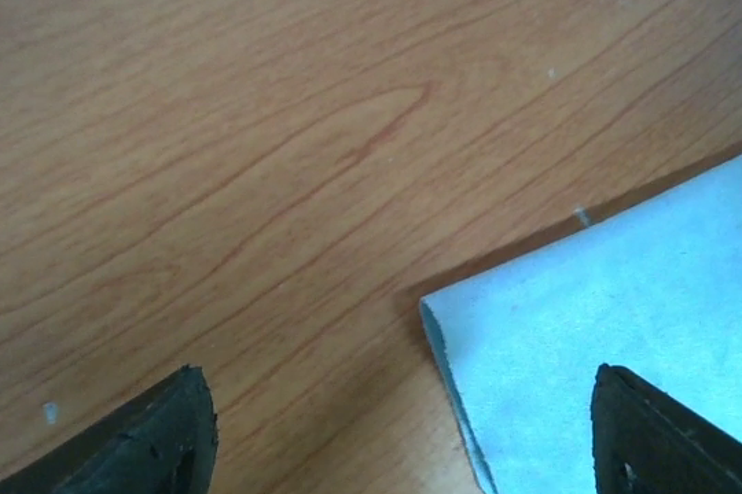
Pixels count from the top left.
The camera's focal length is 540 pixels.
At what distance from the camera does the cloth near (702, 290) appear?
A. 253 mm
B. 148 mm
B
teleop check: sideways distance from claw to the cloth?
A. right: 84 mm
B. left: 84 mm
A
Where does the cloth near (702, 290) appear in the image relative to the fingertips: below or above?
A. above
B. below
A
